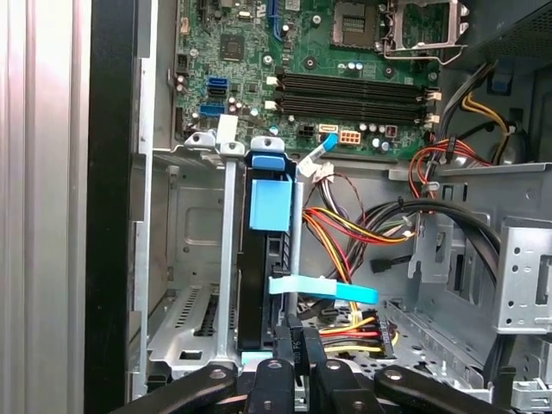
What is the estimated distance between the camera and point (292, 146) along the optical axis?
31.4 cm

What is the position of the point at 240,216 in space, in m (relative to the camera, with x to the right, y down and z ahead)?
(-0.019, 0.002, 0.184)

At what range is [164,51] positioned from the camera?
0.269 metres

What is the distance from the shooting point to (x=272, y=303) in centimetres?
18.6

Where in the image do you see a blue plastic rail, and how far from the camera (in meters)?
[269, 204], 0.177 meters

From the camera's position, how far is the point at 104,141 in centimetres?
15.1

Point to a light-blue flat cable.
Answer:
(323,289)

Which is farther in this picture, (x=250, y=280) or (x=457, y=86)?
(x=457, y=86)

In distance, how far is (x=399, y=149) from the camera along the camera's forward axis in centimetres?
32.5

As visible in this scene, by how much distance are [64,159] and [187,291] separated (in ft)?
0.556

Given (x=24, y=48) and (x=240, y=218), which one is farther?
(x=24, y=48)

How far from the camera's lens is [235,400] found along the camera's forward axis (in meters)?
0.098

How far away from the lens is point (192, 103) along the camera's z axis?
0.995ft

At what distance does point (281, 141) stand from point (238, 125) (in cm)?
14.6

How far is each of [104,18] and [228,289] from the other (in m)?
0.139

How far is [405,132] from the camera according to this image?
0.324m

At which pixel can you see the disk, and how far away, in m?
(262, 277), 0.184 m

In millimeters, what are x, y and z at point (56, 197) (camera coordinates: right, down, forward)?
(-206, -13, 318)

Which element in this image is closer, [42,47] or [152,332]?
[152,332]

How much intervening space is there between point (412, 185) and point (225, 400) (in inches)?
10.69
